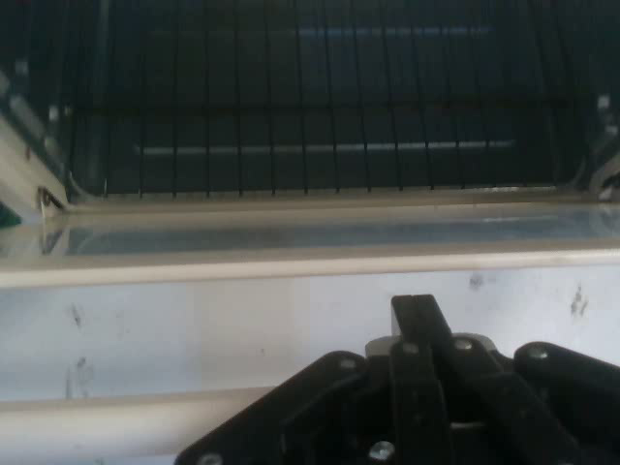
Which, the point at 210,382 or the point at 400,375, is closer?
the point at 400,375

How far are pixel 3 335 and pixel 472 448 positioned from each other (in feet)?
1.287

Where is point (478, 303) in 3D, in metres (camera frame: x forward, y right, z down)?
(0.448, 0.127, 0.055)

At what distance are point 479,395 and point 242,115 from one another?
387mm

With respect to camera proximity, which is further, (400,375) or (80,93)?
(80,93)

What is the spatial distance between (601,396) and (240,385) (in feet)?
1.061

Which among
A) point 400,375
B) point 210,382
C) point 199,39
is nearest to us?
point 400,375

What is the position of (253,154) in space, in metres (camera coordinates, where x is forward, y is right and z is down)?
(0.459, -0.045, -0.061)

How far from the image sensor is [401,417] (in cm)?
10.5

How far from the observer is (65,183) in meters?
0.404

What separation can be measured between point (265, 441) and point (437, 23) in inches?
18.48

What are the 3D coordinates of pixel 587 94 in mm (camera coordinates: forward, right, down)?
(442, 207, -103)

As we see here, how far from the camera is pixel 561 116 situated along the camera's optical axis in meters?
0.473

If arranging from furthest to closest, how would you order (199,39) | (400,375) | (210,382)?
(199,39)
(210,382)
(400,375)

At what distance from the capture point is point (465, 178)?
0.462m

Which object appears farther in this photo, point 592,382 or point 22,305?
point 22,305

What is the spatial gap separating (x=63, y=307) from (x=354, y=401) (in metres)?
0.351

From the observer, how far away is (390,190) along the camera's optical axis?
45.1 cm

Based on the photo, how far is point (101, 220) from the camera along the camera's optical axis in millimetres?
405

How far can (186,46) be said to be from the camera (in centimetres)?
48.2

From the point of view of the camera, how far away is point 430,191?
0.447 metres

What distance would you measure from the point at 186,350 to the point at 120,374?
0.154ft

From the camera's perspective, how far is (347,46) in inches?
19.42
